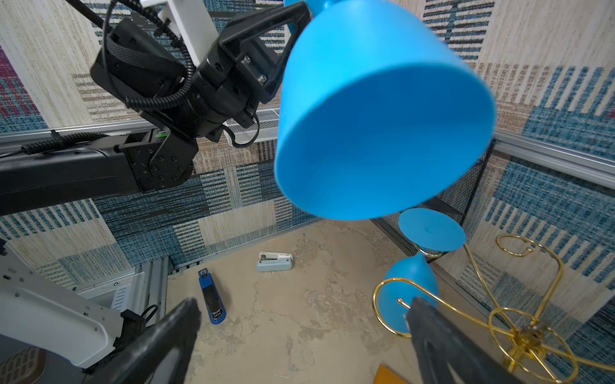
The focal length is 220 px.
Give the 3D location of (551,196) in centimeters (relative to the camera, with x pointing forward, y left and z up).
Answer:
(41.1, -47.1, -1.1)

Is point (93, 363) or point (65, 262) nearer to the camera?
point (93, 363)

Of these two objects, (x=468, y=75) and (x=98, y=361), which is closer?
(x=468, y=75)

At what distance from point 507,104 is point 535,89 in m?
0.044

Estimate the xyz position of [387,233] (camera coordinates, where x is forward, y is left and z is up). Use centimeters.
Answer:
(76.6, -29.6, -14.5)

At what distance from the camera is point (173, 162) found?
264 millimetres

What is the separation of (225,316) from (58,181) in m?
0.441

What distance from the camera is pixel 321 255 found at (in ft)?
2.277

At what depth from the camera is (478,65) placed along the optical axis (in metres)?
0.455

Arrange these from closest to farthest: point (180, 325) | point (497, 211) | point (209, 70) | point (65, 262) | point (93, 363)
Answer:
point (180, 325) → point (209, 70) → point (93, 363) → point (497, 211) → point (65, 262)

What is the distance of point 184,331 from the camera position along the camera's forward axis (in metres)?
0.084

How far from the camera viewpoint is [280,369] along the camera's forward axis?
0.449m

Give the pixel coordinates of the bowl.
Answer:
[382,116]

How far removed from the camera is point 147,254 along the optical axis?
0.675 metres

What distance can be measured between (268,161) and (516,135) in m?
0.610

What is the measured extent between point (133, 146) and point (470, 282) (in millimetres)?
784

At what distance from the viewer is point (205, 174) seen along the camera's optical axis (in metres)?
0.642

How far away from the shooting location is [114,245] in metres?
0.620
